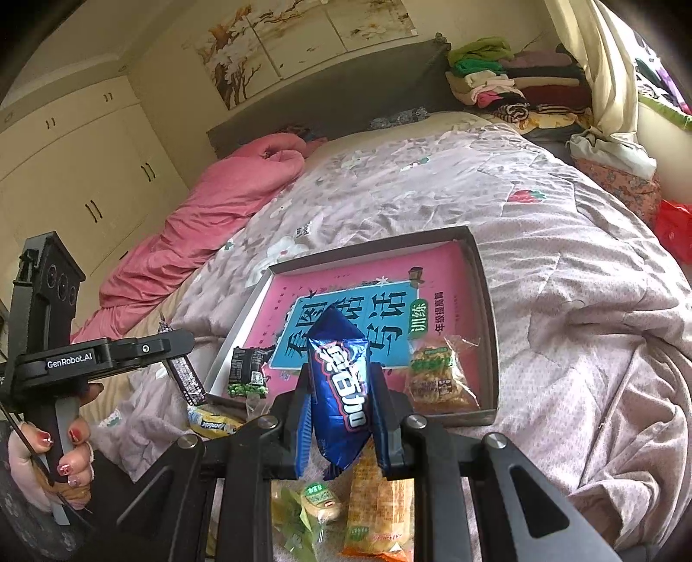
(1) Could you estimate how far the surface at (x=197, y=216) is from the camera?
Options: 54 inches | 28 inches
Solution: 28 inches
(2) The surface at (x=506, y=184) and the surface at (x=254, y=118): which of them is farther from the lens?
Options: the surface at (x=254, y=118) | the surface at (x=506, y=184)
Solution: the surface at (x=254, y=118)
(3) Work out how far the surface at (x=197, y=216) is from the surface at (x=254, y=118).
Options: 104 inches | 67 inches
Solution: 67 inches
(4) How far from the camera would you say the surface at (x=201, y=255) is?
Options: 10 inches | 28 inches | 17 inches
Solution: 28 inches
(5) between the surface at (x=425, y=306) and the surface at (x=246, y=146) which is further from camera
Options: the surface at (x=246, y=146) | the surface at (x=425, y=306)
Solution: the surface at (x=246, y=146)
